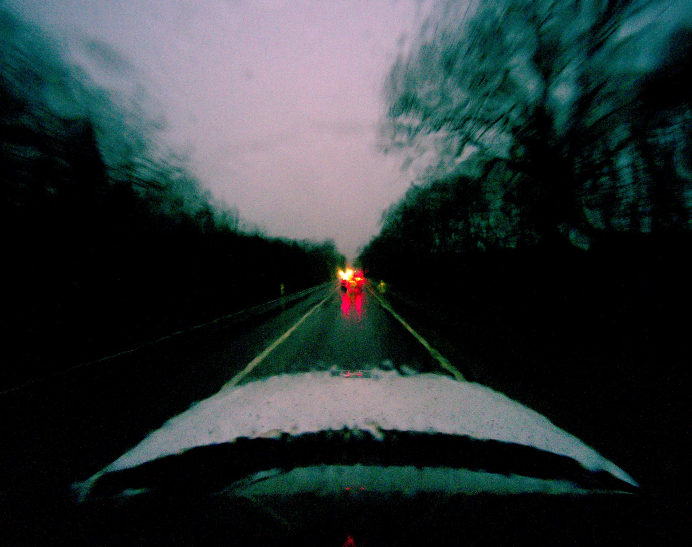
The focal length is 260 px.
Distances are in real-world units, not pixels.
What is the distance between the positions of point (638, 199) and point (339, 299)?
1842 centimetres

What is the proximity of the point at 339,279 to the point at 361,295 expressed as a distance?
2.44 metres

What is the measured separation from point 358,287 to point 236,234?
51.7 feet

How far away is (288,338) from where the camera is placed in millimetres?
6572

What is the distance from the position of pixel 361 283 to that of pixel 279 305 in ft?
23.5

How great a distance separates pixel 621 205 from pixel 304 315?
13.4 m

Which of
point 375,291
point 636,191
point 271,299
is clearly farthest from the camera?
point 375,291

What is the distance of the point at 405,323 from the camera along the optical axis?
7.82 metres

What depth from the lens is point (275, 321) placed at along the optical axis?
28.2 feet

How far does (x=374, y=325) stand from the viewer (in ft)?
24.9

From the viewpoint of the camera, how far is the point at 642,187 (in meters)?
11.1

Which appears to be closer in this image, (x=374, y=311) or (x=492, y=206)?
(x=374, y=311)

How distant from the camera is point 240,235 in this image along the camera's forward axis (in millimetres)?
29080

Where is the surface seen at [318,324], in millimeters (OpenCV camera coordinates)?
(-993, 1588, 7956)

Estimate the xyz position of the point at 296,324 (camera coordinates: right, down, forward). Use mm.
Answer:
(-1662, 1598, 7961)

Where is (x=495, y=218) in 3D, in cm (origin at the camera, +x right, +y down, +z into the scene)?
(980, -357, 1753)

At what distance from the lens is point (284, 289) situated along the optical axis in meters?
21.2

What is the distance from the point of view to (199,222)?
25.4m

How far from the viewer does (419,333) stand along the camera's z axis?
22.1 ft

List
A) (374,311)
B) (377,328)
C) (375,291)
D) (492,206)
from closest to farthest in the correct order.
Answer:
(377,328) → (374,311) → (492,206) → (375,291)

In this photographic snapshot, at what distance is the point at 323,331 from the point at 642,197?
44.7 feet

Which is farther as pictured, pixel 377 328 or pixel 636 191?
pixel 636 191

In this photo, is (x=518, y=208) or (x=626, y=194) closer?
(x=626, y=194)
